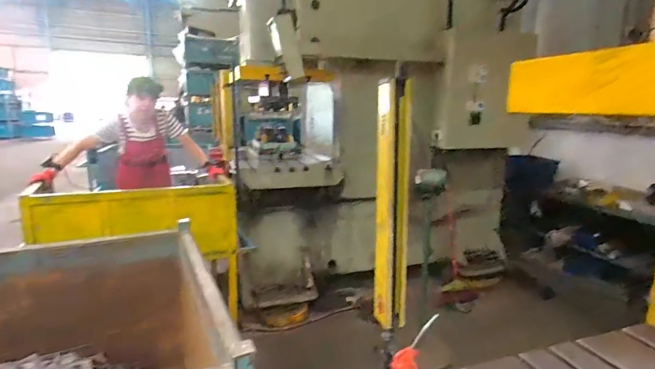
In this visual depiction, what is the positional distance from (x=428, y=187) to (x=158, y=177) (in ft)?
5.353

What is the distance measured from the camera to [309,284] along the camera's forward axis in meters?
2.725

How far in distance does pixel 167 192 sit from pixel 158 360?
0.799 m

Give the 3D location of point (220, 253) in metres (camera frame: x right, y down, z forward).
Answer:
(-0.618, 0.401, 2.227)

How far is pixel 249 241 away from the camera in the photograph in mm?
2656

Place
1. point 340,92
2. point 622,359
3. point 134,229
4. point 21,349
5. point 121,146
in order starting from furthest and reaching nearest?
point 340,92 > point 121,146 > point 134,229 > point 21,349 > point 622,359

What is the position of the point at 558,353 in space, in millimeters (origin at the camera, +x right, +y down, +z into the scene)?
(620, 454, 1031)

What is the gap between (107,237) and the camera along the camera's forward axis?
1722 mm

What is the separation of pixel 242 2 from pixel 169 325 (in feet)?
6.762

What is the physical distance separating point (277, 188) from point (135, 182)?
2.862ft

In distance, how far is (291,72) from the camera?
2321 mm

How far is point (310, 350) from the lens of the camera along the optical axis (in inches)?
75.66

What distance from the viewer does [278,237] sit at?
8.936ft

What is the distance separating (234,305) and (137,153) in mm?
1049

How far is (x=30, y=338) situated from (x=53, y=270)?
0.283m

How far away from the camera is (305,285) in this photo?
2.727m

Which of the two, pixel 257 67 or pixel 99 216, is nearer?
pixel 99 216

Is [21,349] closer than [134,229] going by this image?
Yes

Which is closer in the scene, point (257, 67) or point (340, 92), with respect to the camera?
point (257, 67)

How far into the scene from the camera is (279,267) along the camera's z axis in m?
2.730

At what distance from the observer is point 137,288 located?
174.2 cm

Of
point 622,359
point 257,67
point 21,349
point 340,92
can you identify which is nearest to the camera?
point 622,359

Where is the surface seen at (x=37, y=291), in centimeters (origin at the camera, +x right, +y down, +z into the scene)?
(-122.1, 44.8, 161.3)
